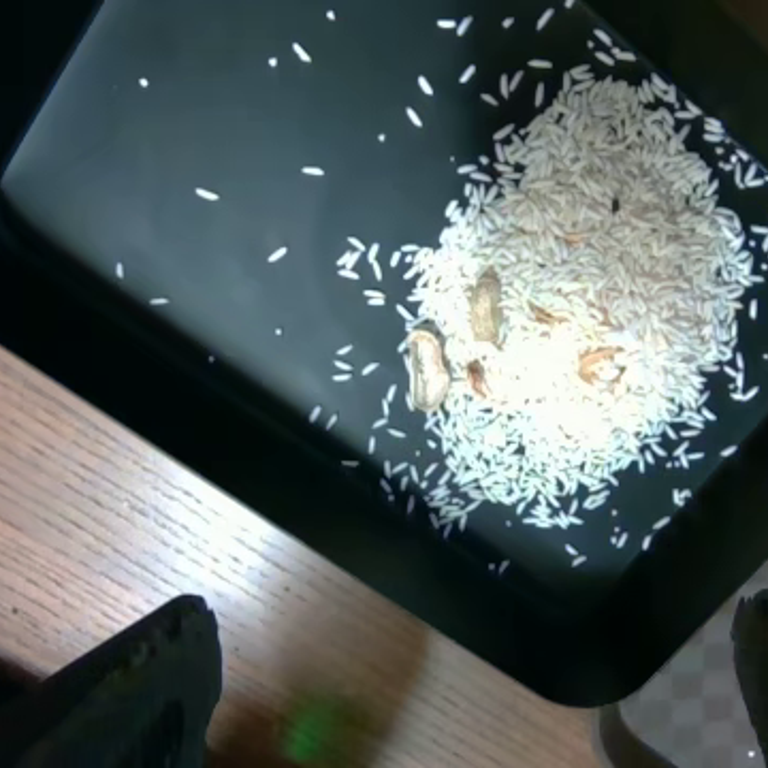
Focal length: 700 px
Can you tell me the distance from the gripper's fingers to the black tray seen at (5, 225)?
Answer: roughly 8.2 in
